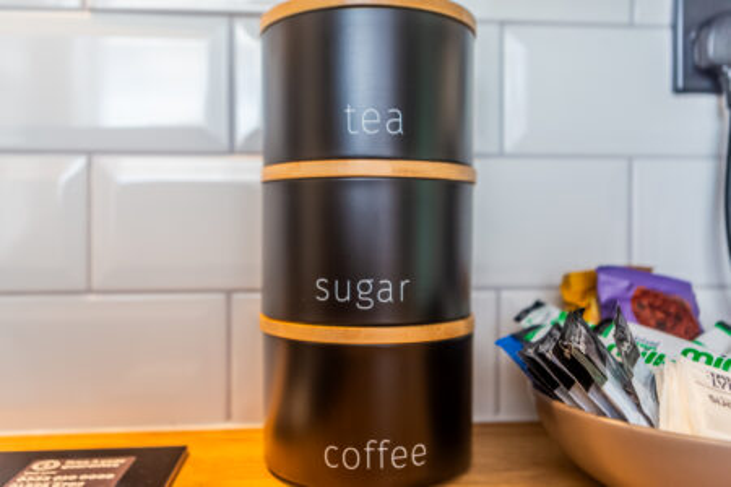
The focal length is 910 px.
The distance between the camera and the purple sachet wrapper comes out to 50.5 centimetres.
